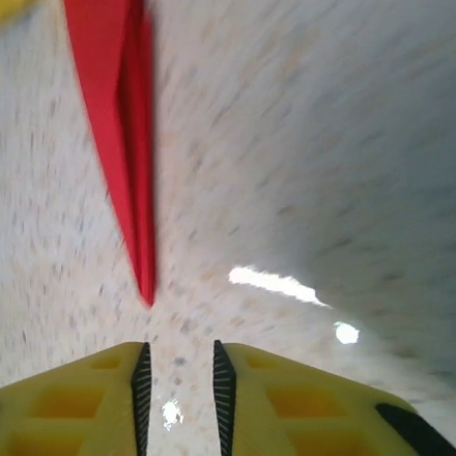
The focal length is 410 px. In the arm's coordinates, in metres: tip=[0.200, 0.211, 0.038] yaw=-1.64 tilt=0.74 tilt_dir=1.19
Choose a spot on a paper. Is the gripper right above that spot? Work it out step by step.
Paper: at (123, 113)
Spot straight below the gripper: (257, 308)
Error right in the picture ≈ -0.050 m
Error up in the picture ≈ 0.055 m
Picture right, in the arm's axes = (cos(yaw), sin(yaw)) = (cos(-1.64), sin(-1.64)) = (-0.069, -0.998)
Picture up, in the arm's axes = (-sin(yaw), cos(yaw)) = (0.998, -0.069)
Move = error right × picture right + error up × picture up = -0.050 × (-0.069, -0.998) + 0.055 × (0.998, -0.069) = (0.058, 0.046) m
Goal = tip + move = (0.200, 0.211) + (0.058, 0.046) = (0.258, 0.257) m
Length of the move = √(0.058² + 0.046²) = 0.074 m
Lined up (within 0.02 m)? 0.074 ≥ 0.02, so no
